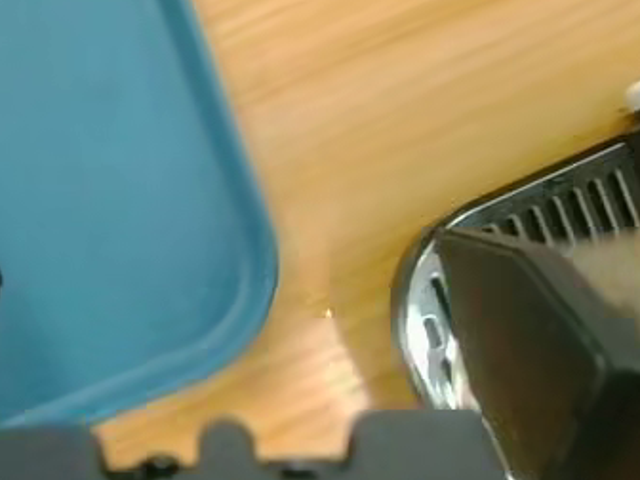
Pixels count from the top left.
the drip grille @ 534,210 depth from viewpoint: 0.161 m
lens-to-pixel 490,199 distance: 0.159 m
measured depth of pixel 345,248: 0.174 m
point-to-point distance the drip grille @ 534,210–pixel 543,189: 0.006 m
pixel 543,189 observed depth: 0.161 m
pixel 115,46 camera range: 0.158 m
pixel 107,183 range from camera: 0.155 m
